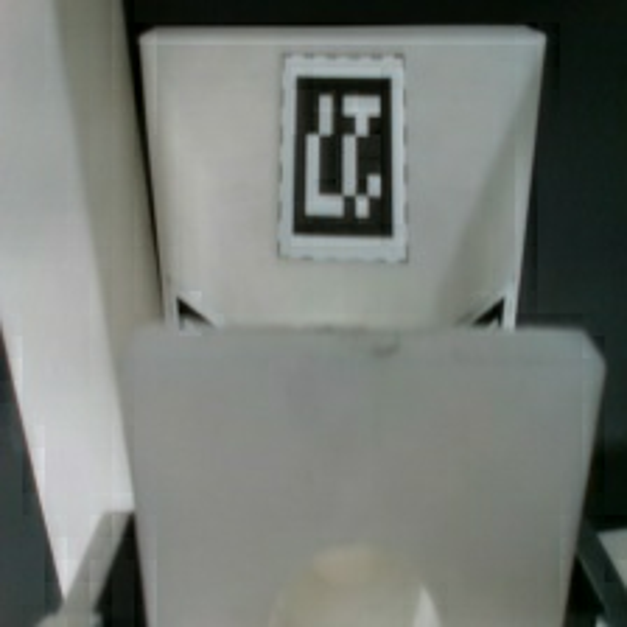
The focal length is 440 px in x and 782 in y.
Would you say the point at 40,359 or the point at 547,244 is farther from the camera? point at 547,244
